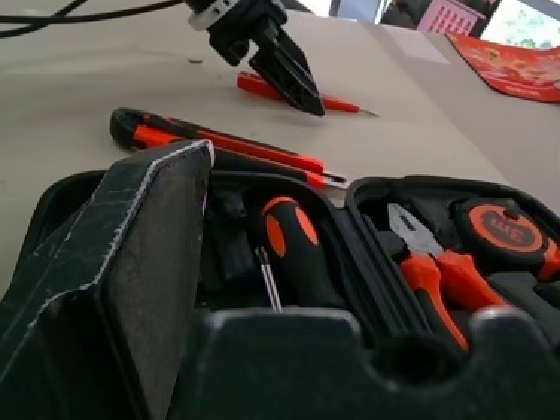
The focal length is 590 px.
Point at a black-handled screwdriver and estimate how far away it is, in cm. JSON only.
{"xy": [300, 261], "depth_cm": 27.4}
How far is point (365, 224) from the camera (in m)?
0.31
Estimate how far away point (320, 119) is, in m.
0.47
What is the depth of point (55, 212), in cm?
25.9
